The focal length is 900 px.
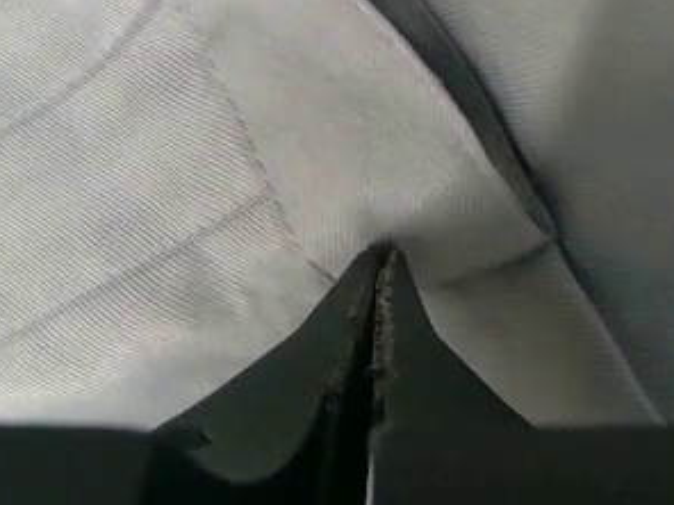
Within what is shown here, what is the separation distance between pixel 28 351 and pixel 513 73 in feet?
0.370

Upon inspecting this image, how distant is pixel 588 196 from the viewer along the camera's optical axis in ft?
0.442

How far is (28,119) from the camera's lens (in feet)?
0.617

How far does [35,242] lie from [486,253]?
9.6 centimetres

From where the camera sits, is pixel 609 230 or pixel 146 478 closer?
pixel 146 478

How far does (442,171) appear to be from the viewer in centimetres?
13.8

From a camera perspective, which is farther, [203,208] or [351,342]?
[203,208]

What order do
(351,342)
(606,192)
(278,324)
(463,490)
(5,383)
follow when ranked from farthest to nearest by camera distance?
(5,383), (278,324), (606,192), (351,342), (463,490)

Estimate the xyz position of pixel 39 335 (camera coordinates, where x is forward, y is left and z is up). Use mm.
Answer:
(185, 58, -16)

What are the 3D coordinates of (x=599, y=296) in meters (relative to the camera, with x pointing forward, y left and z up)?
(0.138, -0.041, -0.007)

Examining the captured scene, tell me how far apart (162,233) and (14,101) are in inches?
1.97

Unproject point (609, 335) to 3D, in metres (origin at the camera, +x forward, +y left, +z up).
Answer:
(0.137, -0.042, -0.013)

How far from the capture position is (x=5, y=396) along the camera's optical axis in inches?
7.50

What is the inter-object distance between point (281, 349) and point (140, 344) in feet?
0.245

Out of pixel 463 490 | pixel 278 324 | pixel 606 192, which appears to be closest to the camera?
pixel 463 490

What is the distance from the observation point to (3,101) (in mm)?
193

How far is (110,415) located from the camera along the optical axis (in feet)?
0.588

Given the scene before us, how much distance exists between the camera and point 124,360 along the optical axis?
0.174 meters

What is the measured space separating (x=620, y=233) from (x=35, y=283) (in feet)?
0.382

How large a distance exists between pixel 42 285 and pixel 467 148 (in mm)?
96

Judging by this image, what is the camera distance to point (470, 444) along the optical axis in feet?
0.113

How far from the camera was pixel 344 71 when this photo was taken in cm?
14.4

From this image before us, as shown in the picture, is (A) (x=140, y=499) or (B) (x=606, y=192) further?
(B) (x=606, y=192)
